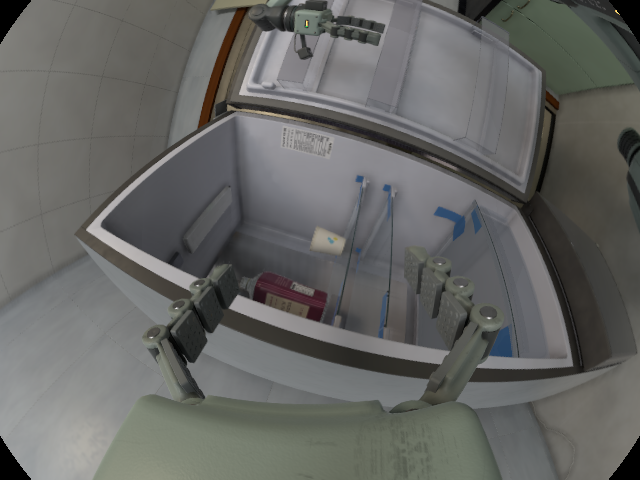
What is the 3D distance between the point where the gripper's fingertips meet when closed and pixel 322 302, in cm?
40.0

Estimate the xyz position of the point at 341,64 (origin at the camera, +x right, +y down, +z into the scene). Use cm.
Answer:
(5.9, -47.8, 48.5)

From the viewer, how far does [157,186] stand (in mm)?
360

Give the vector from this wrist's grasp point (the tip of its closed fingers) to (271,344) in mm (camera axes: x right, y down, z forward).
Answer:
(-45, 80, 51)

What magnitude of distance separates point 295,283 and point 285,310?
75 mm

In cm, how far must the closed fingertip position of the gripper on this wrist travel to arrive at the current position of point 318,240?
45.6

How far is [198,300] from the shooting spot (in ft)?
0.350

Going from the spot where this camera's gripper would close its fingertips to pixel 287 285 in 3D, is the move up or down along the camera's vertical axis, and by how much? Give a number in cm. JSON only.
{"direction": "down", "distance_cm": 9.1}

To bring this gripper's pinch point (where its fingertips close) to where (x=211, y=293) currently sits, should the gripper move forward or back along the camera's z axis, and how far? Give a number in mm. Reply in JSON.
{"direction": "back", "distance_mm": 30}

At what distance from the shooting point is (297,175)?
0.660m

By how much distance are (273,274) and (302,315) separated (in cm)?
12.9

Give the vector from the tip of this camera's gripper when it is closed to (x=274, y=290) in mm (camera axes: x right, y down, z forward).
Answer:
(-107, 99, 373)

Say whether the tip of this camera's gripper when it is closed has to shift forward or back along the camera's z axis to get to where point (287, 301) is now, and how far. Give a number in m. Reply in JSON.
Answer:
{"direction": "forward", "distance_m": 0.373}

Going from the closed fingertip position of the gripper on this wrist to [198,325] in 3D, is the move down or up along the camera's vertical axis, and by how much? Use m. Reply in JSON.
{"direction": "down", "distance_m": 0.023}

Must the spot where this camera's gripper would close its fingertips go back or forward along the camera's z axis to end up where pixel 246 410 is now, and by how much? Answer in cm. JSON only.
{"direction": "back", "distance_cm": 10.9}

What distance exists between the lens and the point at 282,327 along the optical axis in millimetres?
212

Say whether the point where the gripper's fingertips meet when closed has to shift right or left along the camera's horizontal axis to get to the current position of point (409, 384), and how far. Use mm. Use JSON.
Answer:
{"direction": "right", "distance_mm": 113}

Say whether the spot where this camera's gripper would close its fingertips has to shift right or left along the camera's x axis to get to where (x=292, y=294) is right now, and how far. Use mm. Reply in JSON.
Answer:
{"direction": "left", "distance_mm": 64}

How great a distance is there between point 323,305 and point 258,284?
6.45 inches

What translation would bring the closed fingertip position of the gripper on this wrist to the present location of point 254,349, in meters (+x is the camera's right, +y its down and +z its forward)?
(-0.078, 0.113, 0.098)
